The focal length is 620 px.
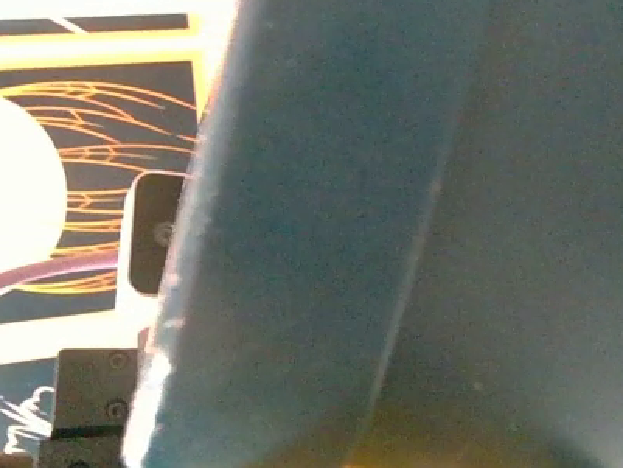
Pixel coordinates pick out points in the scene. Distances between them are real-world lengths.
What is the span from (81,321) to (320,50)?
0.740m

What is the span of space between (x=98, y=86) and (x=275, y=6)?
800 millimetres

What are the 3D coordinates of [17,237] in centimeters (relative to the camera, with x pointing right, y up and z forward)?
(-33.9, -0.3, 73.4)

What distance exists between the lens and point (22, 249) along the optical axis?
2.402 ft

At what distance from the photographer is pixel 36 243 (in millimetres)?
735

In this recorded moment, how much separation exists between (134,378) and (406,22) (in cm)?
16.5

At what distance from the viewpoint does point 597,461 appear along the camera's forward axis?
2.32 inches

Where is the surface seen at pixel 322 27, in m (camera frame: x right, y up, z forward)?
(0.001, 0.014, 0.041)

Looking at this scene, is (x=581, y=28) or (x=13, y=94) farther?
(x=13, y=94)

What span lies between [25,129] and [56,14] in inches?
5.97

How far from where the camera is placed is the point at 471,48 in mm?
43

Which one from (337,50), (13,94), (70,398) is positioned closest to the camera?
(337,50)

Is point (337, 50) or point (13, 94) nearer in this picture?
point (337, 50)

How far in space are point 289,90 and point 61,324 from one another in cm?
74.4

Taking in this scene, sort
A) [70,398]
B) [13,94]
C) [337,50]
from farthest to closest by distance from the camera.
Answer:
[13,94] > [70,398] > [337,50]

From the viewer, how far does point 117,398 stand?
0.180m

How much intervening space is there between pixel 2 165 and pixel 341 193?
79.5cm

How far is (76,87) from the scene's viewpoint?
2.537 ft

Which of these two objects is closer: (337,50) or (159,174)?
(337,50)

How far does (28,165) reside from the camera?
29.52 inches

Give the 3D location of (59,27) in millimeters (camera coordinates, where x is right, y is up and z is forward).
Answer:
(-314, 259, 782)

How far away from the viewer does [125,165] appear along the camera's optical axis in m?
0.764

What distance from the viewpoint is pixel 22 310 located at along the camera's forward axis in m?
0.719
